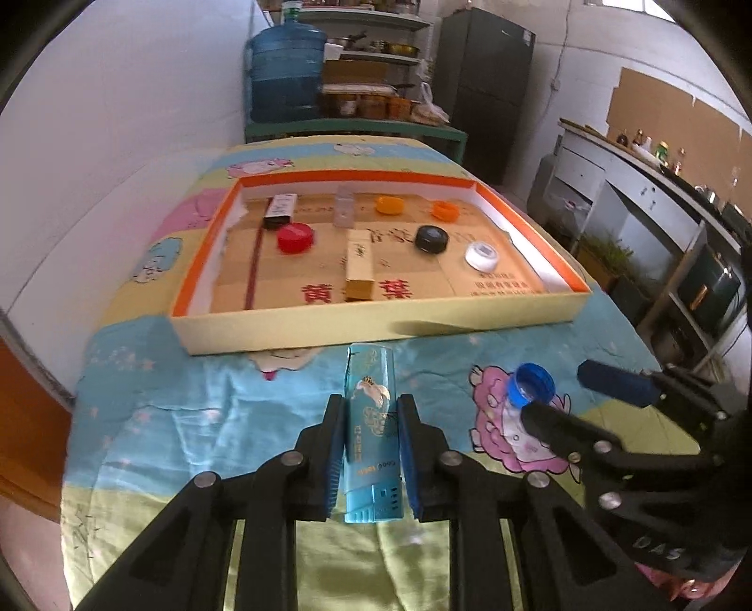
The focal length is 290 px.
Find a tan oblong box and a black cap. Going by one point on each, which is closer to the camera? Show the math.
Tan oblong box: pixel (360, 268), depth ~ 18.8 cm
Black cap: pixel (432, 238), depth ~ 23.3 cm
Compare the depths: 18.8 < 23.3
Answer: tan oblong box
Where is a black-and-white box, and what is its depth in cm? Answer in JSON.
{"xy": [281, 210], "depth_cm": 24.2}
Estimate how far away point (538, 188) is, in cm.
141.0
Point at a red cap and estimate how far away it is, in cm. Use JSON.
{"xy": [295, 238], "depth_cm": 21.2}
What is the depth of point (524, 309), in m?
0.180
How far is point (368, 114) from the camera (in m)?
0.843
